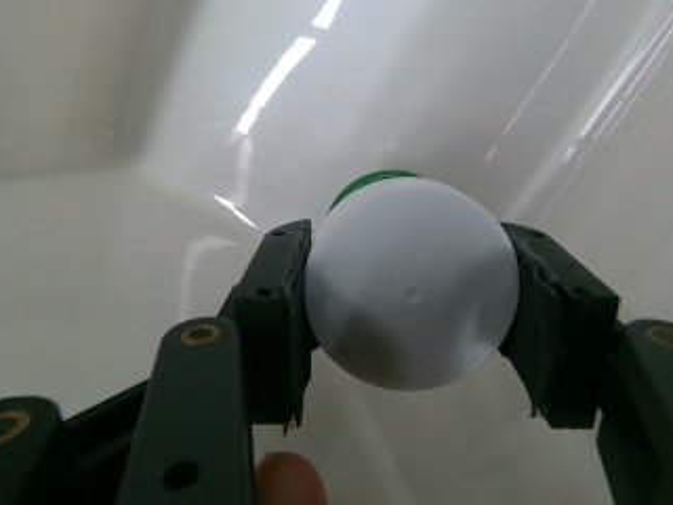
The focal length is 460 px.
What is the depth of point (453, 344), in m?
0.09
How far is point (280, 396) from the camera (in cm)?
8.0
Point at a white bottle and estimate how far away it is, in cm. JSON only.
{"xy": [411, 272], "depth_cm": 8.7}
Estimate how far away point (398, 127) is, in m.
0.15
